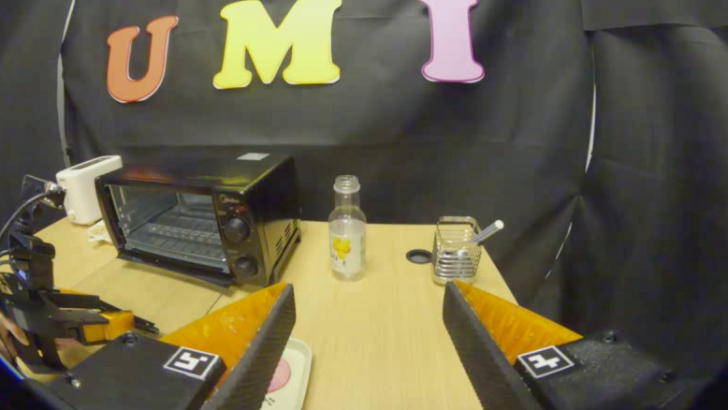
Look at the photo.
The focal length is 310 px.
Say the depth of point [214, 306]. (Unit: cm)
41.1 cm.
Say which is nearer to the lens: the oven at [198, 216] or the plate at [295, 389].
The plate.
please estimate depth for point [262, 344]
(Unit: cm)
9.6 cm.
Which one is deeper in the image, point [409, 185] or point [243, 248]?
Point [409, 185].
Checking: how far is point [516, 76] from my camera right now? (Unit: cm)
65.1 cm.
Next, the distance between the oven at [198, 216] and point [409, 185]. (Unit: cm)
53.1 cm.
